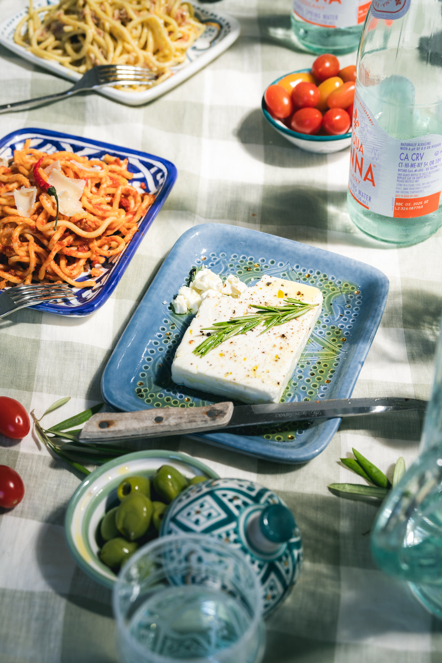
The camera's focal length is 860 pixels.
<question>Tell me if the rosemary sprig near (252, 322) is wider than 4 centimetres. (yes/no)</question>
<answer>no</answer>
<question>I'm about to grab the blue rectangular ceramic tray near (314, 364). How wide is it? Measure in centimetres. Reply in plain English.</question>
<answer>The real width of the blue rectangular ceramic tray near (314, 364) is roughly 15.9 centimetres.</answer>
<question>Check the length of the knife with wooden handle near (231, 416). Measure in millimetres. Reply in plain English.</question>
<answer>Measured end to end, the knife with wooden handle near (231, 416) is approximately 204 millimetres.</answer>
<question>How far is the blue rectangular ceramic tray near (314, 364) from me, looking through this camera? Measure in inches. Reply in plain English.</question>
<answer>The blue rectangular ceramic tray near (314, 364) appears at a camera distance of 22.4 inches.</answer>
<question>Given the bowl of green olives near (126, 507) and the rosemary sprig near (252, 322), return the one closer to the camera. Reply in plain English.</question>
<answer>Of the bowl of green olives near (126, 507) and the rosemary sprig near (252, 322), nearest the camera position is the bowl of green olives.</answer>
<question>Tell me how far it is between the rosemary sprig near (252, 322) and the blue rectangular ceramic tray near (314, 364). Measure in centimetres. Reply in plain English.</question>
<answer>The distance separating the rosemary sprig near (252, 322) and the blue rectangular ceramic tray near (314, 364) is roughly 5.0 centimetres.</answer>
